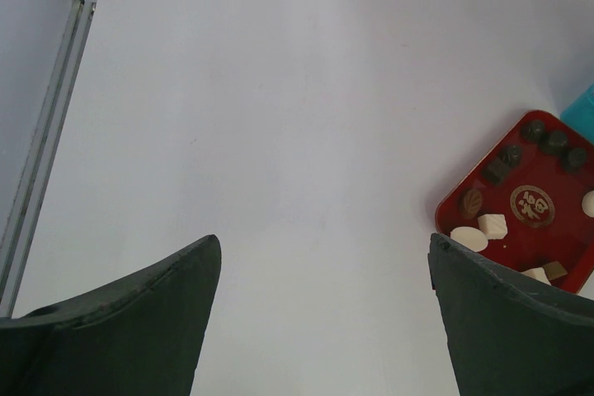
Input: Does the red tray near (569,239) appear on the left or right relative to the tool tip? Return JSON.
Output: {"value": "right"}
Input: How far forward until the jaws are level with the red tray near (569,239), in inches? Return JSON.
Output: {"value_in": 5.6}
